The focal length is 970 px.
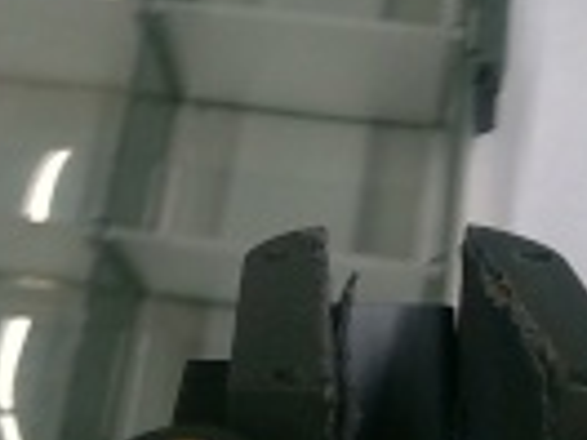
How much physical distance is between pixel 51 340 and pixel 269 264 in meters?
0.134

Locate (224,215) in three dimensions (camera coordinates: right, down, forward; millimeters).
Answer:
(-16, -1, 224)

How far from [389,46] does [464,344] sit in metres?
0.115

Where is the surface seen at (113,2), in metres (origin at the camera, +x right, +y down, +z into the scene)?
(-0.036, -0.044, 0.197)

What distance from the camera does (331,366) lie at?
77mm

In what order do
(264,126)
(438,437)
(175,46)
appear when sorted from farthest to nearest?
(264,126) → (175,46) → (438,437)

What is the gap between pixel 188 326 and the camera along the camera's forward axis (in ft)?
0.705

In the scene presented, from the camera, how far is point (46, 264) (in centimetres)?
20.6

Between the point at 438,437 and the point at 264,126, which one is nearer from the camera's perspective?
the point at 438,437

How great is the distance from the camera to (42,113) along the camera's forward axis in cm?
23.4

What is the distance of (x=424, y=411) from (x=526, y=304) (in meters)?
0.014

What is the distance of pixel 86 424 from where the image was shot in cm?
18.4

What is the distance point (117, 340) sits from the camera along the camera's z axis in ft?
0.661

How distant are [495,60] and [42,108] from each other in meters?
0.108

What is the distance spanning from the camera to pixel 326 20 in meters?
0.192

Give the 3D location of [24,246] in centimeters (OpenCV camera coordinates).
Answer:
(-5.4, 0.5, 19.6)

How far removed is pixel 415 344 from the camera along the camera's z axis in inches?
3.58

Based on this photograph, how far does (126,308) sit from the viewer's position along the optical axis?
0.677ft

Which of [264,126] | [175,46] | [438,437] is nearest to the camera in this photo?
[438,437]

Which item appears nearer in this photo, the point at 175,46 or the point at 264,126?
the point at 175,46

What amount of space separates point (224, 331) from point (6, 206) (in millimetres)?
60
